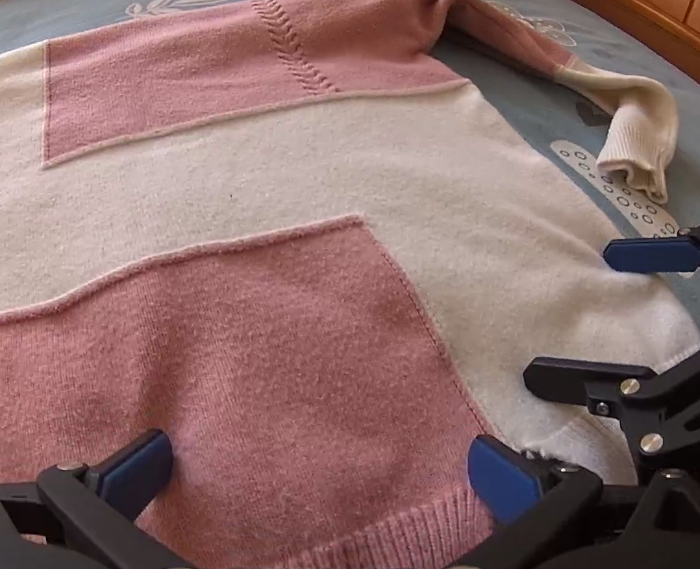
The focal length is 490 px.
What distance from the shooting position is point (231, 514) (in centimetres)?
12.9

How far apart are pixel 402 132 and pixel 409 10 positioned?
156 mm

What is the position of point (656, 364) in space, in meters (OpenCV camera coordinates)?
(0.143, 0.034, 0.190)

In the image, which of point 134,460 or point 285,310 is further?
point 285,310

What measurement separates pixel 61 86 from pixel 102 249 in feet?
0.559

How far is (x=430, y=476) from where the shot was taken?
0.147 m

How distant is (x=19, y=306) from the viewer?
6.42 inches

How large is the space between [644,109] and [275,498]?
388mm

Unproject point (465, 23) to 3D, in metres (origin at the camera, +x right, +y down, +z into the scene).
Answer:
(0.103, -0.231, 0.375)

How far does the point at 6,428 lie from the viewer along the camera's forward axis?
13.0 centimetres

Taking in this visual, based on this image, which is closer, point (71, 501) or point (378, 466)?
point (71, 501)

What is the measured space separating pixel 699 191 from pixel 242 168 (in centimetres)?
35.2

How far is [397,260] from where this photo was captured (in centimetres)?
20.2

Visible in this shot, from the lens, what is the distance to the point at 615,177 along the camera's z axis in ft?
0.992

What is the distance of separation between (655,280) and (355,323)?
17.3 cm

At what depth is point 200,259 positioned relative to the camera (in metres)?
0.187

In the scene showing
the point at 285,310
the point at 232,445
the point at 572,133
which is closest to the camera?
the point at 232,445

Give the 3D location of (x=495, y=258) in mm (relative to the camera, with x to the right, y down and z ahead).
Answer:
(67, -13, 217)

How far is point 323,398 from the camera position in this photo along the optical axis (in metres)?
0.159

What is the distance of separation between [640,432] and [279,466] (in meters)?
0.112

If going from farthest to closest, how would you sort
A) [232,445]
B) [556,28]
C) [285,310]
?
[556,28] → [285,310] → [232,445]

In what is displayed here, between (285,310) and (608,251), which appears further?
(608,251)

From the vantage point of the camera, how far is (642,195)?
0.294 m
